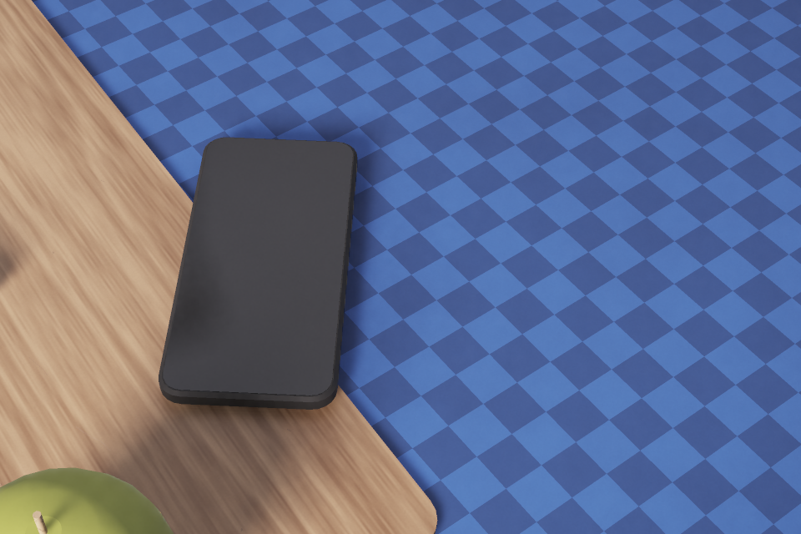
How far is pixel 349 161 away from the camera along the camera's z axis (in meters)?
0.589

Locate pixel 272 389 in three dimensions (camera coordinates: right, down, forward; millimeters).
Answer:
(-50, 47, 507)

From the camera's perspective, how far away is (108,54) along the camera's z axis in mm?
651

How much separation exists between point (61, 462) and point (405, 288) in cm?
15.8

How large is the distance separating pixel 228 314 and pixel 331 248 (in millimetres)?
55

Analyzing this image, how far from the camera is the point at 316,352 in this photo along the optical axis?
1.701 ft

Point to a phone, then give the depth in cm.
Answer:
[263, 276], 54.4 cm

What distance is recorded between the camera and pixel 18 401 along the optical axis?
0.511 meters

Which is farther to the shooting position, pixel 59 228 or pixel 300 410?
pixel 59 228

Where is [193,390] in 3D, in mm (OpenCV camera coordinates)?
(-80, 48, 506)

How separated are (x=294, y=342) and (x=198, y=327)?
40 millimetres

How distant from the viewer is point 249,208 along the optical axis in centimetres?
56.9

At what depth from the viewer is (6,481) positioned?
0.487 meters

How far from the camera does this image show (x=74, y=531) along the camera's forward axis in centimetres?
39.7

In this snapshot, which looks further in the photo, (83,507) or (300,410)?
(300,410)

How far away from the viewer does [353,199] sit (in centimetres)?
57.6

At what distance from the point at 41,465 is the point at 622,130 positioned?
30.6 cm
